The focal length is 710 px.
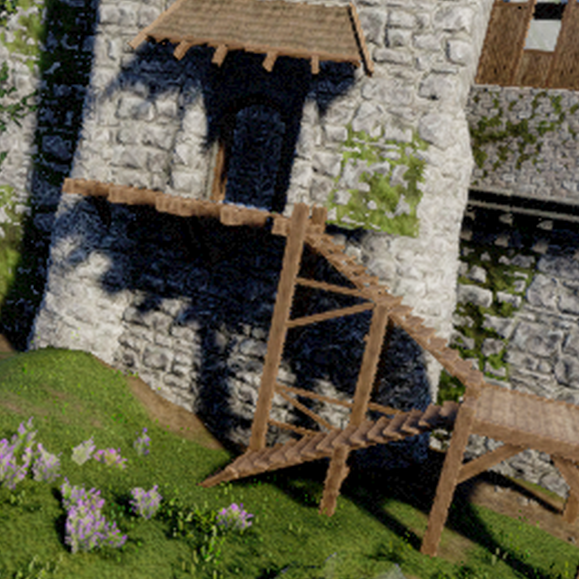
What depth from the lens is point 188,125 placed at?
64.1 ft

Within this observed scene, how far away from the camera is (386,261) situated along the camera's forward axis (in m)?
18.4

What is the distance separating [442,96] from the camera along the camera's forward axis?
17.9 meters

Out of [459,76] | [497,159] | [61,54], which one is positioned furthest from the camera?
[61,54]

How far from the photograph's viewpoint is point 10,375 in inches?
703

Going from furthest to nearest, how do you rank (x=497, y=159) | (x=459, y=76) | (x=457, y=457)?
(x=497, y=159) → (x=459, y=76) → (x=457, y=457)

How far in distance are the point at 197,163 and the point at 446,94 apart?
661cm

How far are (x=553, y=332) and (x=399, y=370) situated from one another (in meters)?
4.22

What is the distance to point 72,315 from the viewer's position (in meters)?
20.4

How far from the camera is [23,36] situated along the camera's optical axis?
963 inches

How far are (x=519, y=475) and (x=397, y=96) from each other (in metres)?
10.4

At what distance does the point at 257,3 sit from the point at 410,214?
6.45m

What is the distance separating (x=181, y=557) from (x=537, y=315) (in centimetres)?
1168

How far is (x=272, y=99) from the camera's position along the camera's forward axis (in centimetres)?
1976

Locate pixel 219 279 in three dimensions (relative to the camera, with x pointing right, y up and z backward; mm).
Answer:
(-2006, 150, -20146)

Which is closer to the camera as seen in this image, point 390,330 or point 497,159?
point 390,330

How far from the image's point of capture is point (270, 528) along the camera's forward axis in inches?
576

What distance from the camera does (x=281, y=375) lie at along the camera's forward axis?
18.8 m

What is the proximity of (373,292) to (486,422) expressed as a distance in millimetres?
4190

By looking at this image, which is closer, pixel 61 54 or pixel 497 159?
pixel 497 159

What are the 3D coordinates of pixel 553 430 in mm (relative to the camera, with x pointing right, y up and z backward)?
(5288, -2944, -14524)

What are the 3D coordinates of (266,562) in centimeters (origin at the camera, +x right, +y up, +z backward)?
(-46, -536, -1324)
